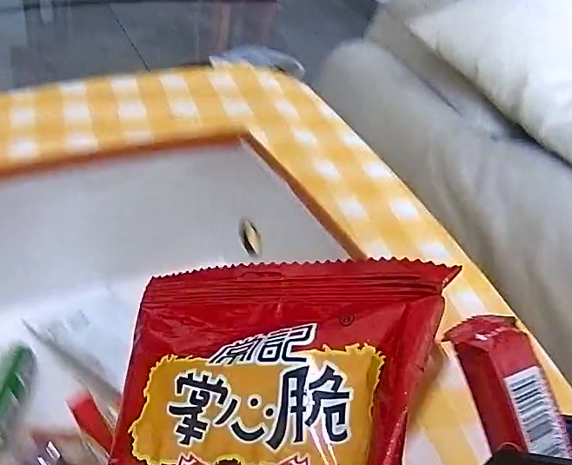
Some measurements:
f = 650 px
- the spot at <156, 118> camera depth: 0.645 meters
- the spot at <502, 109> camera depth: 0.804 meters
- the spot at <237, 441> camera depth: 0.131 meters
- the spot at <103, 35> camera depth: 1.922 meters
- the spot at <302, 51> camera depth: 2.064 meters
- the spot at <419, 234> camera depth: 0.572 meters
